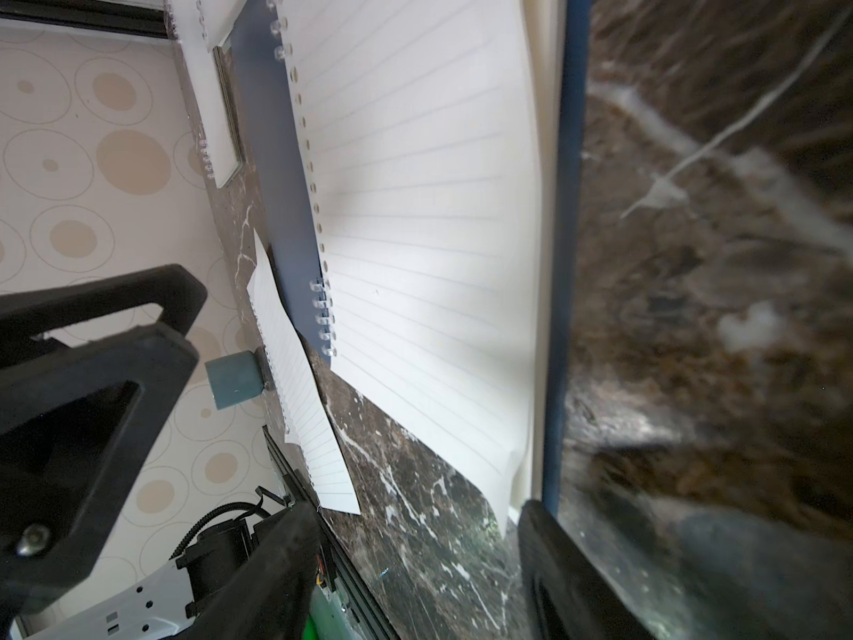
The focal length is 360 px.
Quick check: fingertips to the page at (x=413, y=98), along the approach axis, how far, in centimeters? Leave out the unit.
6.4
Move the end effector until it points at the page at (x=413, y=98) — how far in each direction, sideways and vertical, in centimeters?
left by 0.2 and up by 9.5
